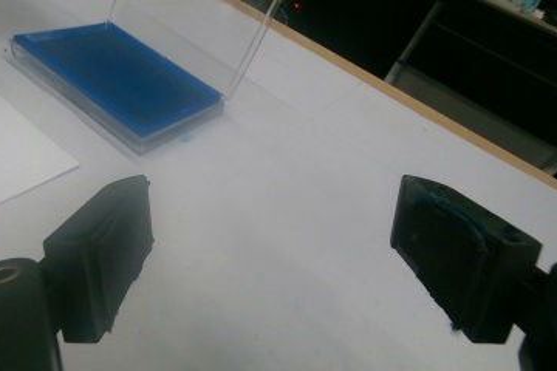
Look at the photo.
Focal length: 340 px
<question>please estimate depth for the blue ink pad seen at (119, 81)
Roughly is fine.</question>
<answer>Roughly 9 inches</answer>
